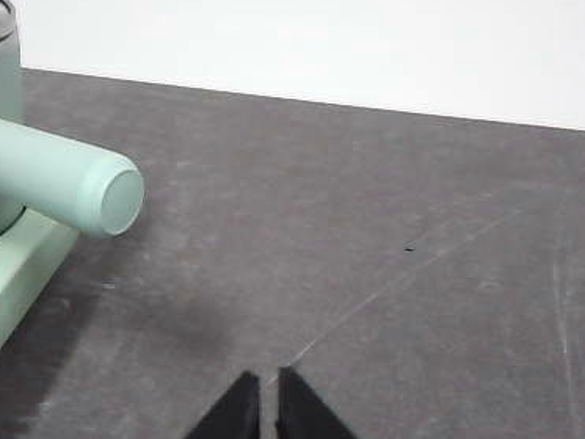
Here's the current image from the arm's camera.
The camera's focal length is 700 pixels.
Q: The surface at (104, 226) and the surface at (328, 113): which one is nearer to the camera? Tell me briefly.
A: Looks like the surface at (104, 226).
Q: nearer the camera? the surface at (454, 250) or the surface at (250, 11)
Answer in a sentence.
A: The surface at (454, 250) is nearer the lens.
Q: is the surface at (268, 156) further away than 34 cm from cam
Yes or no?
A: yes
Q: Tell me the distance between the camera and the surface at (381, 174). Tell me briefly.
A: Approximately 57.5 cm.
Q: I'd like the distance from the camera to the surface at (571, 166). Answer in a sentence.
A: It's roughly 63.4 cm from the lens.
